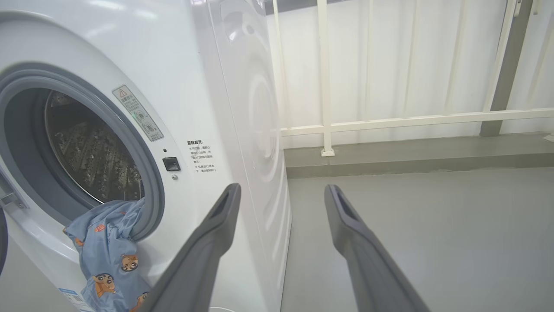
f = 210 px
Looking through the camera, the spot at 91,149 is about 546 mm away.
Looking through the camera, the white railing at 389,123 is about 982 mm away.
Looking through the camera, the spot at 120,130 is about 294 mm away.
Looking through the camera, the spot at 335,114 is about 1032 mm away.
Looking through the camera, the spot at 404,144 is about 1091 mm away.
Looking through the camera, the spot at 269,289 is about 427 mm away.
